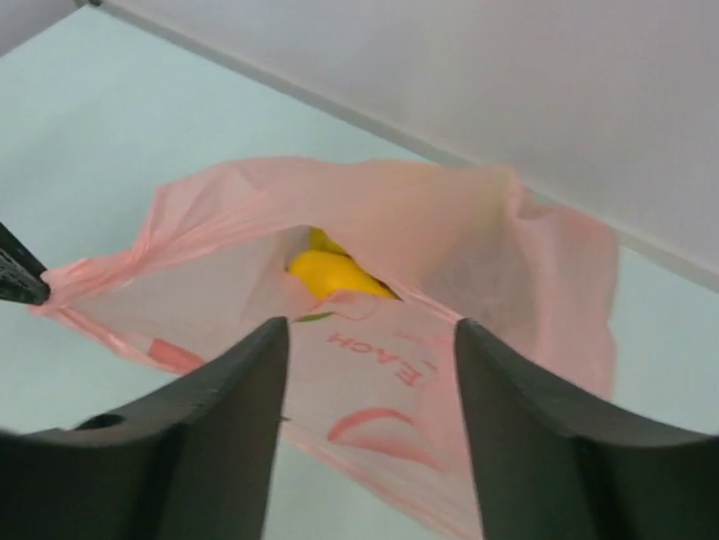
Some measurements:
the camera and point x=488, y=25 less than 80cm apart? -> yes
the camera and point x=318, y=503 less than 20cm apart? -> no
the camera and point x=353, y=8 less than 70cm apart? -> yes
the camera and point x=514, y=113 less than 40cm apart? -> no
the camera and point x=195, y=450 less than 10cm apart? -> yes
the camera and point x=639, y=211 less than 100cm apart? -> yes
